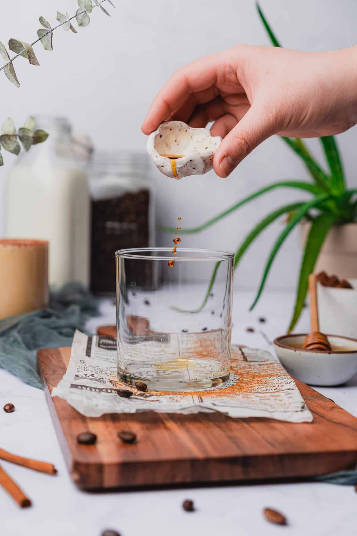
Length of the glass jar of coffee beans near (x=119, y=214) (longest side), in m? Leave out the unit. 0.166
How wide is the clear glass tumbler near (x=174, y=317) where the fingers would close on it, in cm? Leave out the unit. 8.2
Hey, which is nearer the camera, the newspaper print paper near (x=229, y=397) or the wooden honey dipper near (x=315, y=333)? newspaper print paper
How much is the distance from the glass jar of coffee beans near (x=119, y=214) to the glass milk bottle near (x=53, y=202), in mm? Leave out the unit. 92
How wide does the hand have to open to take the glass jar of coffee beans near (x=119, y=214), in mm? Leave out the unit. 73
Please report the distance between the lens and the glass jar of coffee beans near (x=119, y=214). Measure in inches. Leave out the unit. 38.3
